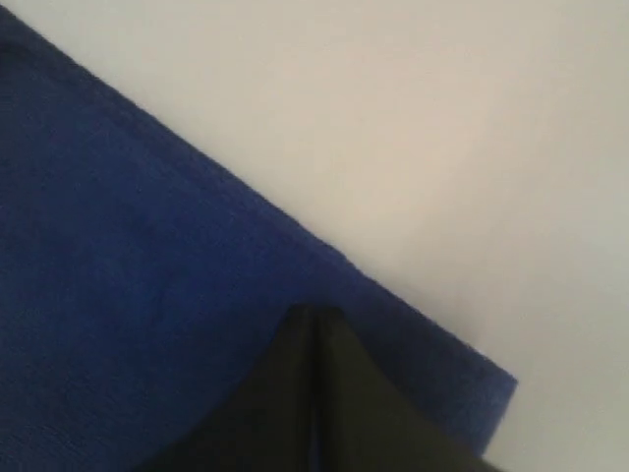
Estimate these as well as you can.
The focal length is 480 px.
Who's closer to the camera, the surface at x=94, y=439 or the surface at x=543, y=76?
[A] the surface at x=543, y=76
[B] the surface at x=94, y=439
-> B
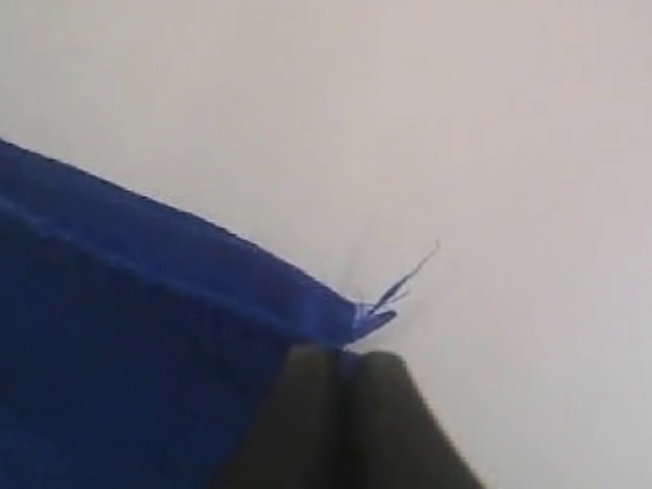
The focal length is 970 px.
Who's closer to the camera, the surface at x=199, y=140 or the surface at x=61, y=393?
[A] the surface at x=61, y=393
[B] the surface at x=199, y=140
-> A
